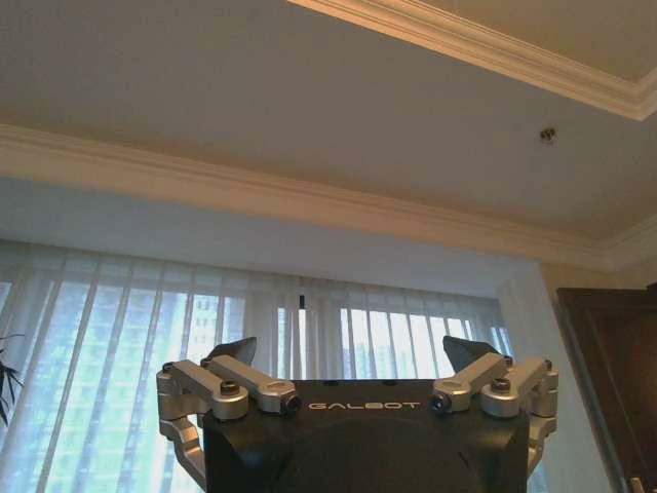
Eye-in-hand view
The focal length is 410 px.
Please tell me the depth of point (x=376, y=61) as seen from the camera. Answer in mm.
I'd say 1517mm.
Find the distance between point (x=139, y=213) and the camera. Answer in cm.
Roughly 198cm.
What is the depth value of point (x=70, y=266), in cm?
Around 245cm.
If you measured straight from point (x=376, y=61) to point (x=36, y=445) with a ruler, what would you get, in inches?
Estimated: 94in.
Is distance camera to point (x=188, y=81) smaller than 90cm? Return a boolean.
false
